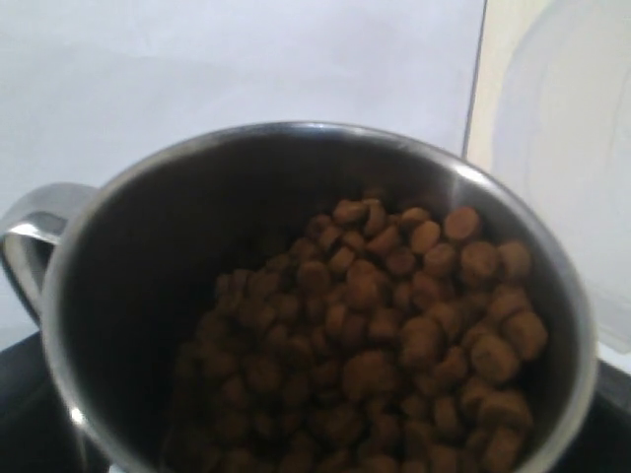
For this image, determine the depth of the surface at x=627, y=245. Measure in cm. 27.6
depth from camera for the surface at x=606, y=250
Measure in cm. 28.7
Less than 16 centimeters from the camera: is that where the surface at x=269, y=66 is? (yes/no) no
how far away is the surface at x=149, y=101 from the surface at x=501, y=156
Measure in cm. 25.4
